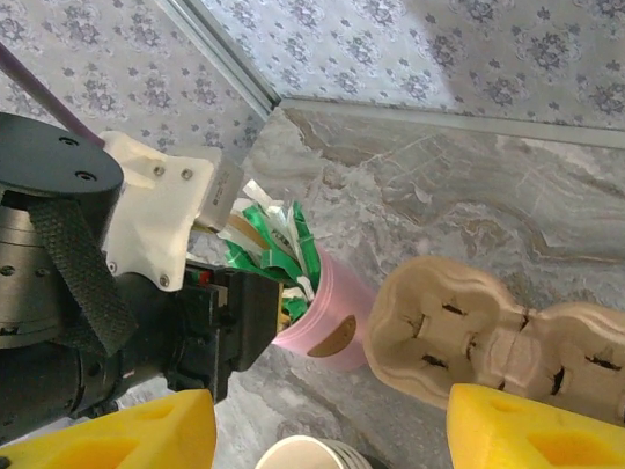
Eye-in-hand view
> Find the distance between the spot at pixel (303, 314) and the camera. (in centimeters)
38.3 centimeters
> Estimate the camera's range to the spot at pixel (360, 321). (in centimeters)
45.3 centimeters
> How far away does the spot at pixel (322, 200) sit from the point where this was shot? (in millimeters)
641 millimeters
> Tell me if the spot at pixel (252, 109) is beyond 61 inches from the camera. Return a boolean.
false
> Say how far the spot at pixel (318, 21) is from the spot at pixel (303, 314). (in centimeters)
39.0 centimeters
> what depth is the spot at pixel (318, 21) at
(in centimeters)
57.5 centimeters
